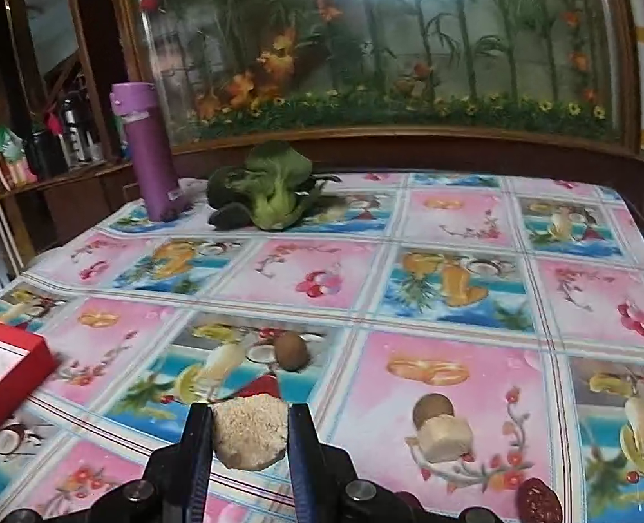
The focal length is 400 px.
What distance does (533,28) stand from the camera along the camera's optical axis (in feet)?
3.36

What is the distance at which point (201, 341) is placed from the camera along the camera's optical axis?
282 millimetres

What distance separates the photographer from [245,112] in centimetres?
135.5

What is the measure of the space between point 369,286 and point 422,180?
276 millimetres

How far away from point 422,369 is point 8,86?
2.41 meters

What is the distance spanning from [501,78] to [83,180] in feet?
5.28

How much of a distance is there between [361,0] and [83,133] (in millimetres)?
1376

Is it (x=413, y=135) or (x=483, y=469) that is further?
(x=413, y=135)

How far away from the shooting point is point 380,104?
1274mm

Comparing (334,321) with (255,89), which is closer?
(334,321)

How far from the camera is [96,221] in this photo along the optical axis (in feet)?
4.84

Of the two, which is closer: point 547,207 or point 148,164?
point 547,207

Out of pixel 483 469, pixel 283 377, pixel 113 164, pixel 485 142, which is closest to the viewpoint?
pixel 483 469

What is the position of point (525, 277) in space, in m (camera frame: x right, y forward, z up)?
(0.187, 0.329, -0.009)

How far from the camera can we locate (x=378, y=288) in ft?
1.08

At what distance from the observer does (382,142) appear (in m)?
1.23

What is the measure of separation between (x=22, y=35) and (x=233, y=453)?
2.56m

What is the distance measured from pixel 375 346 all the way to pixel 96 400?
0.20 m

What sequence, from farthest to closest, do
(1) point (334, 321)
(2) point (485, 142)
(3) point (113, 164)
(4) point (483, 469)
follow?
(3) point (113, 164), (2) point (485, 142), (1) point (334, 321), (4) point (483, 469)

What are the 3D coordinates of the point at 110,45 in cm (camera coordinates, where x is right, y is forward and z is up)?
(-86.0, 137.6, 99.1)

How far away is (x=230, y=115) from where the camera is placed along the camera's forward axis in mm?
1369

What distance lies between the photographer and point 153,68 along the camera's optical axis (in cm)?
136.2

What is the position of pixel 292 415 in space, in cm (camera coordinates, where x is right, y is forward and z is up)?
(-0.8, 10.9, -4.4)
